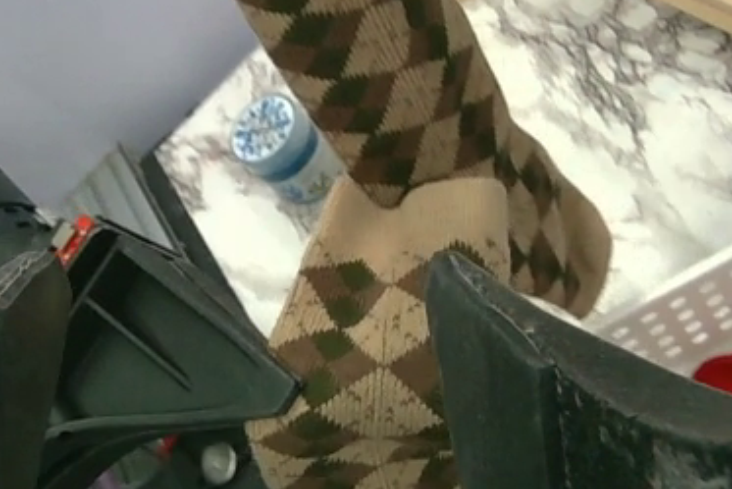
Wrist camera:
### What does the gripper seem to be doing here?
It seems to be handling a pair of patterned socks over a tabletop.

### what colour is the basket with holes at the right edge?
The basket is white.

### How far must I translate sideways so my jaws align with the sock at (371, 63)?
0.037 metres to the right to line up with the sock at (371, 63).

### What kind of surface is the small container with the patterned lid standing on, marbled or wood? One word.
Marbled

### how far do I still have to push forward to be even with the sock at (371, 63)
Looks like 0.099 metres.

